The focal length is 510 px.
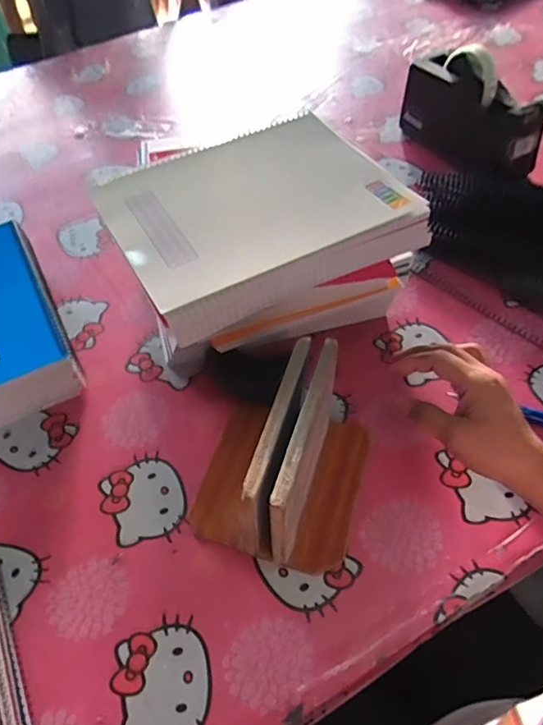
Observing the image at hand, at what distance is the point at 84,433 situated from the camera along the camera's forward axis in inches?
19.55

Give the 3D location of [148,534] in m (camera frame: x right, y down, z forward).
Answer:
(-0.108, 0.151, 0.425)

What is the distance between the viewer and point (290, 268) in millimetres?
429

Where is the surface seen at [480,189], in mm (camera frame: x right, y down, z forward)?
(257, -209, 688)

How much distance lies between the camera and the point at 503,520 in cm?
43.4

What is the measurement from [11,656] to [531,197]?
758 millimetres

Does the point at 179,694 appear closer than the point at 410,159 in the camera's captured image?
Yes

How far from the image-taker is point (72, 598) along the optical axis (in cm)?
38.9

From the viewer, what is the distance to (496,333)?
0.573m

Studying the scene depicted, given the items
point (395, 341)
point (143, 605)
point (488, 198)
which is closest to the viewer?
point (143, 605)

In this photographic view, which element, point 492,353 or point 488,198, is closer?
point 492,353

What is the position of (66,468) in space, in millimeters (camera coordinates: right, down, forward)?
(-198, 103, 470)

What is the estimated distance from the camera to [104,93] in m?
0.979

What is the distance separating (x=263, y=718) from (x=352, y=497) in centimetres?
18.8

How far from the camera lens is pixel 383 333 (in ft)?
1.890

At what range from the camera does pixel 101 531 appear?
426 millimetres

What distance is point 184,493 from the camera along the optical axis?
0.451 m

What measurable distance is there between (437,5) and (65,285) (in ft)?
3.272

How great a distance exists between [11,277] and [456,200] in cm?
52.5

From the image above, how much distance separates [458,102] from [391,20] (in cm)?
49.6

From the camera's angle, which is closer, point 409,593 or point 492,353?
point 409,593

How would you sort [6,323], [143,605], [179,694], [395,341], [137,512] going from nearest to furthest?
1. [179,694]
2. [143,605]
3. [137,512]
4. [6,323]
5. [395,341]

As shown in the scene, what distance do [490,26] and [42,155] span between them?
2.904 feet
